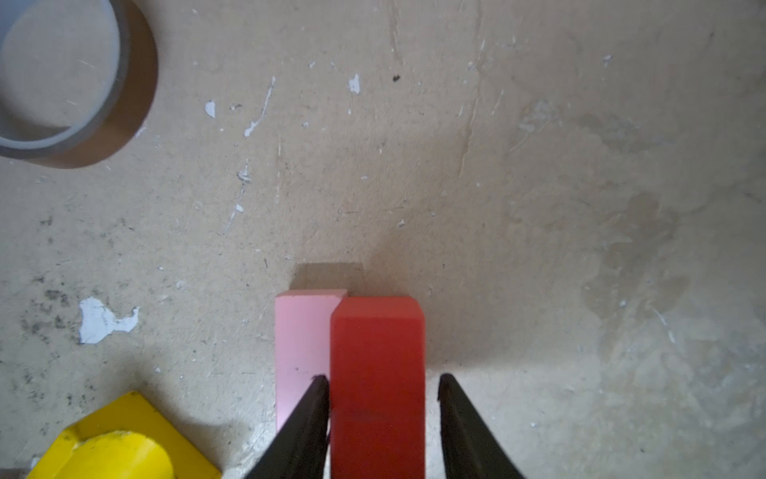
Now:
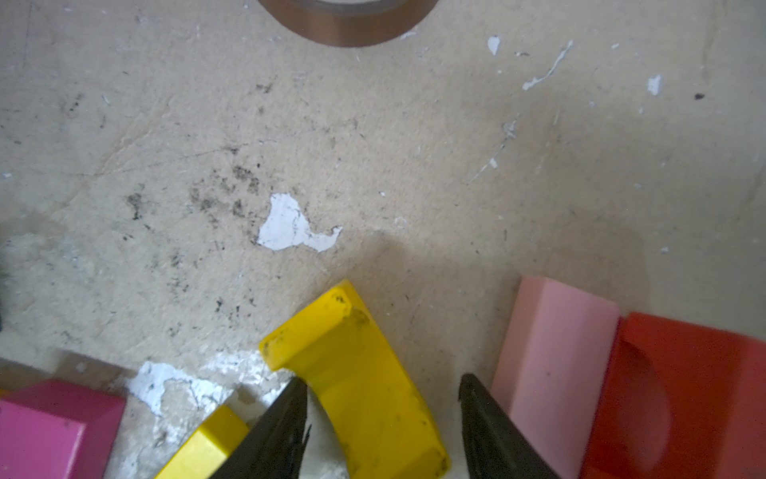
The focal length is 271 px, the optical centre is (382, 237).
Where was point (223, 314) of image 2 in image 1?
[74, 405]
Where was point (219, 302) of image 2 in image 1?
[69, 397]
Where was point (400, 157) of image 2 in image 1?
[165, 233]
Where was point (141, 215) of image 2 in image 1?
out of view
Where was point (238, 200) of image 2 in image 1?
[57, 316]
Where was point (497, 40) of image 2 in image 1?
[212, 103]
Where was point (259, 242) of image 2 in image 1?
[82, 342]
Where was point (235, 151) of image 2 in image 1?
[42, 280]
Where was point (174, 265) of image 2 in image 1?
[28, 382]
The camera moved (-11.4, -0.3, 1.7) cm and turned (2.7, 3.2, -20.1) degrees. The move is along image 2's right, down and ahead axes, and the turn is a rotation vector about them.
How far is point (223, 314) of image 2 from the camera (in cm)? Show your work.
Same point in image 1: (74, 405)
Lens distortion: small, but non-square pixels can throw off triangulation
Depth ≈ 10.3 cm
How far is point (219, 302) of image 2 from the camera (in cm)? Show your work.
Same point in image 1: (69, 397)
Lens distortion: small, but non-square pixels can throw off triangulation
Depth ≈ 10.3 cm
